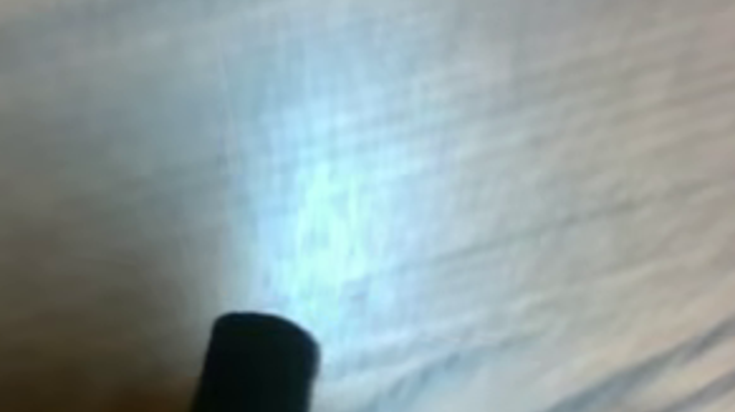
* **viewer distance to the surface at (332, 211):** 17 cm
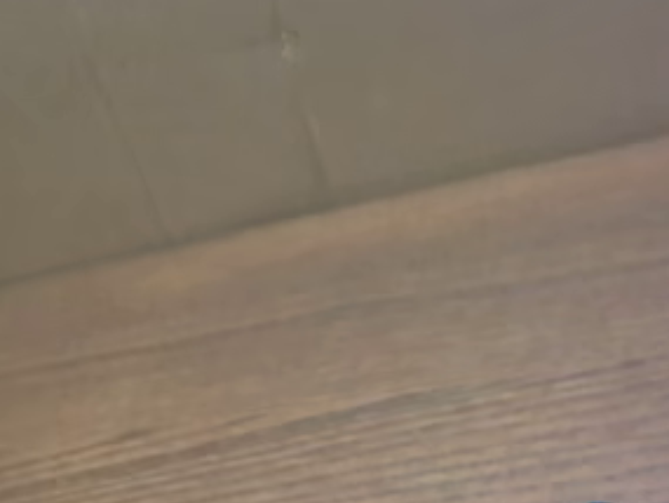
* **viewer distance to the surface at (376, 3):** 57 cm
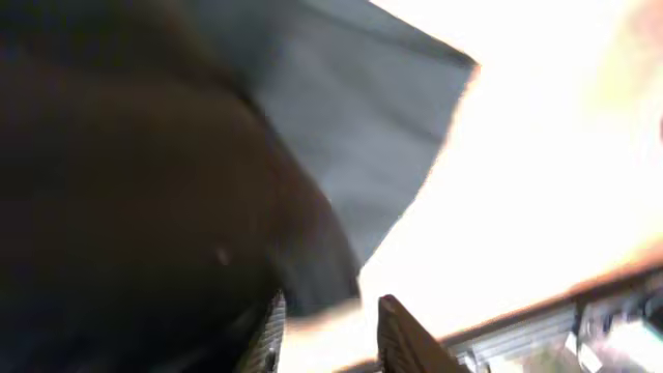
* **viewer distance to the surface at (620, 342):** 40 cm
